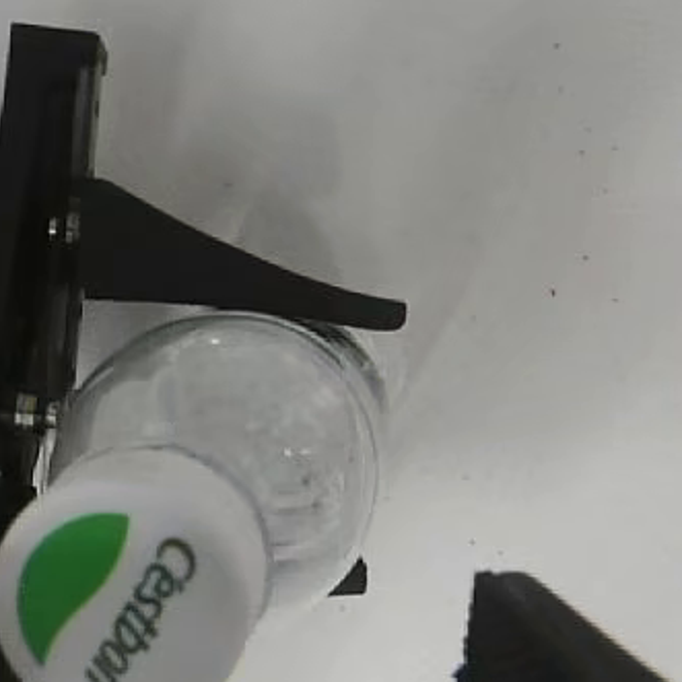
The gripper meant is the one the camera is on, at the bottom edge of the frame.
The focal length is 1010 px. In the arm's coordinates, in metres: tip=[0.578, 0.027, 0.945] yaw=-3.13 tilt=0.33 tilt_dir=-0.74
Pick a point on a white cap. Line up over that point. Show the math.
White cap: at (132, 584)
Where the gripper would land: (207, 654)
Gap right in the image ≈ -0.008 m
Gap up in the image ≈ 0.010 m
Image right, in the arm's axes = (cos(yaw), sin(yaw)) = (cos(-3.13), sin(-3.13)) = (-1.000, -0.012)
Image up, in the arm's axes = (-sin(yaw), cos(yaw)) = (0.012, -1.000)
Move = gap right × image right + gap up × image up = -0.008 × (-1.000, -0.012) + 0.010 × (0.012, -1.000) = (0.008, -0.010) m
Goal = tip + move = (0.578, 0.027) + (0.008, -0.010) = (0.586, 0.017) m
Distance to move = √(0.008² + (-0.010)²) = 0.013 m
Lined up before the move (within 0.02 m)? 0.013 < 0.02, so yes
